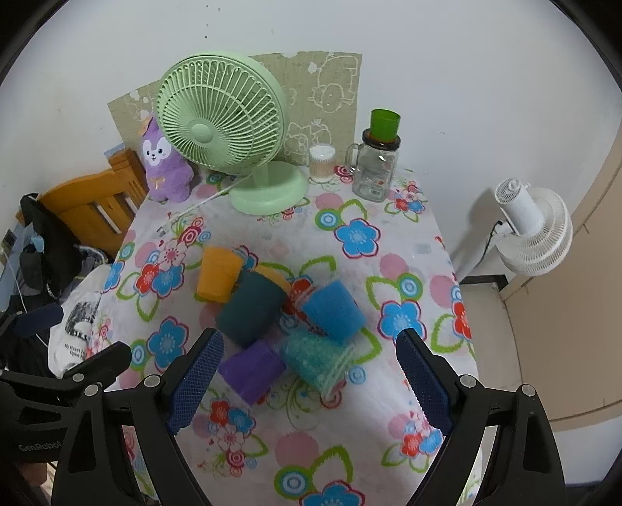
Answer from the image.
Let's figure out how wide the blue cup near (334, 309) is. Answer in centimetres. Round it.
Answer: 6 cm
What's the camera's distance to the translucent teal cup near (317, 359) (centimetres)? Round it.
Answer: 26 cm
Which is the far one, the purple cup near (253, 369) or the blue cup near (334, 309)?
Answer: the blue cup
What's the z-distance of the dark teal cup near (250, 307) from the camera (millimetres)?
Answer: 310 mm
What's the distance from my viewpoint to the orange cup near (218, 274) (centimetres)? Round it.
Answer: 34 cm
